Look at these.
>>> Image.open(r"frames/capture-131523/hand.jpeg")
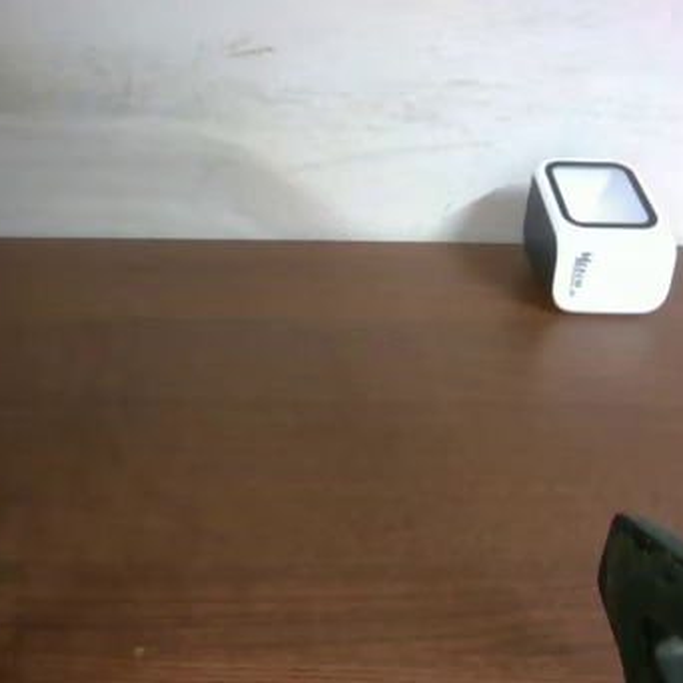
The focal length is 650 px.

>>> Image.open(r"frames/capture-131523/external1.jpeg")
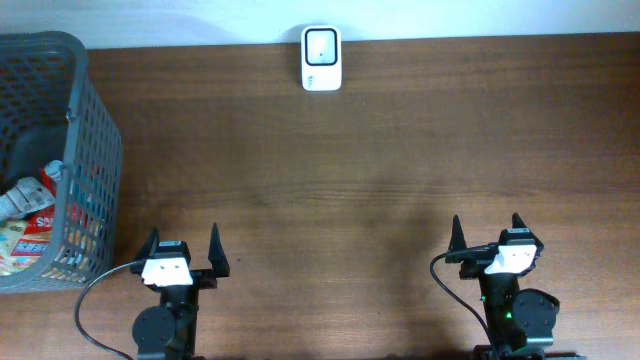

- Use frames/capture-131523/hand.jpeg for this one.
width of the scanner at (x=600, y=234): 0.118 m
